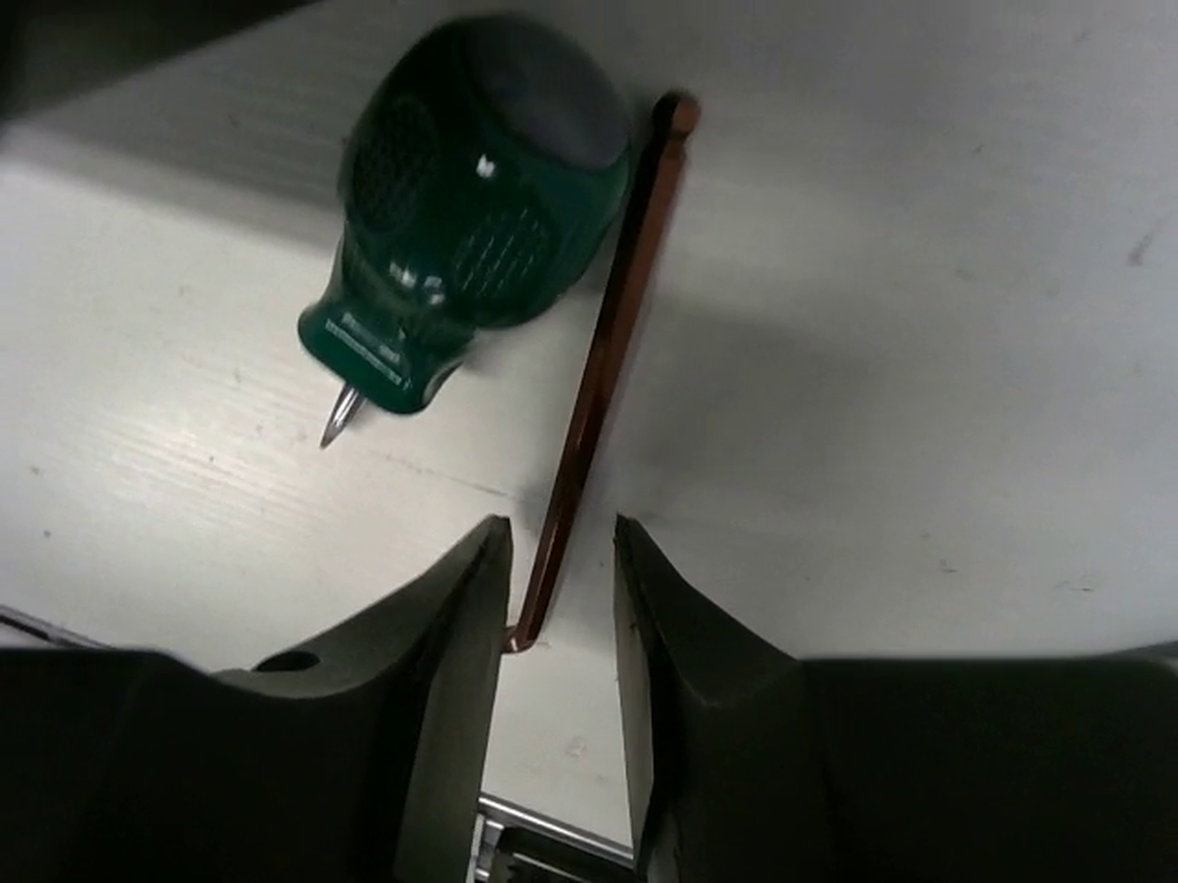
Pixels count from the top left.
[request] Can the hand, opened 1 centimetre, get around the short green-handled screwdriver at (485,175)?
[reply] no
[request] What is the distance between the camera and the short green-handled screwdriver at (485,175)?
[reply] Estimated at 81 millimetres.
